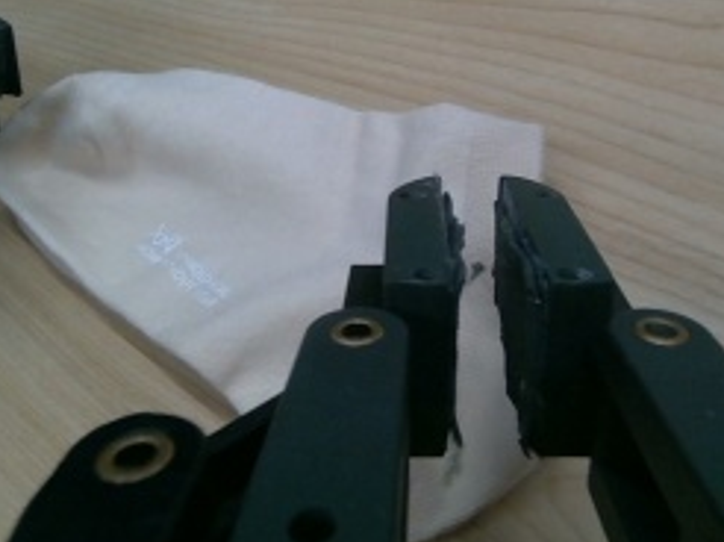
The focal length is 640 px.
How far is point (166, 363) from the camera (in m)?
0.16
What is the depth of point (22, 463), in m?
0.15
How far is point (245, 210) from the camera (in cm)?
16.8
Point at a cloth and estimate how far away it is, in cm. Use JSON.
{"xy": [192, 184], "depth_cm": 17.8}
